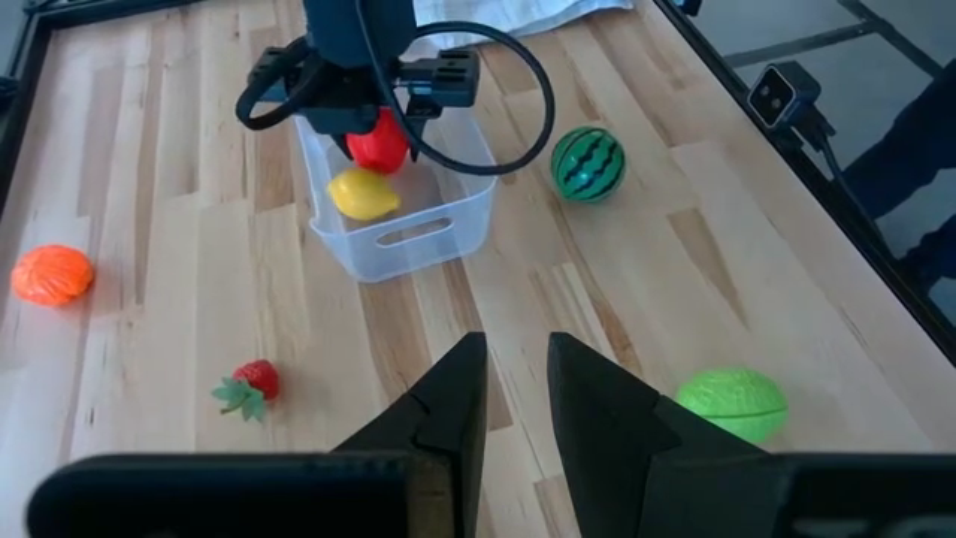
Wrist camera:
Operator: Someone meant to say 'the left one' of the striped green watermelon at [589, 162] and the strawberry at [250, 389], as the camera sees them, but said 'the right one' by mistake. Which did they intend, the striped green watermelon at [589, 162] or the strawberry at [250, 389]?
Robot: The strawberry.
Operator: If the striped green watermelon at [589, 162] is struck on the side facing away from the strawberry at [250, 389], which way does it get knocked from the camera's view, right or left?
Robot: Left.
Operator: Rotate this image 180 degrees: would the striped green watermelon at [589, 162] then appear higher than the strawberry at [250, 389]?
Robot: No.
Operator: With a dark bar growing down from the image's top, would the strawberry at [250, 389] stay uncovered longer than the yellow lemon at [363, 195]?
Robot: Yes.
